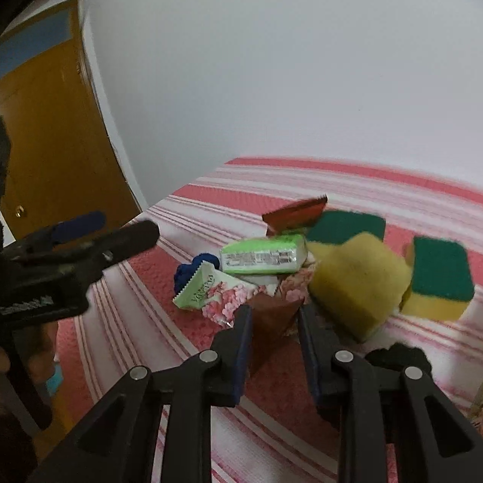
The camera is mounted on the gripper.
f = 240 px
In a camera coordinate system whose z axis points into the scene, would the floral sachet @ (218, 294) sit at a lower z than the brown snack packet @ (271, 324)?
no
Assuming the brown snack packet @ (271, 324) and the floral sachet @ (218, 294) were identical in real size, which would cover fewer pixels, the brown snack packet @ (271, 324) or the floral sachet @ (218, 294)?
the floral sachet
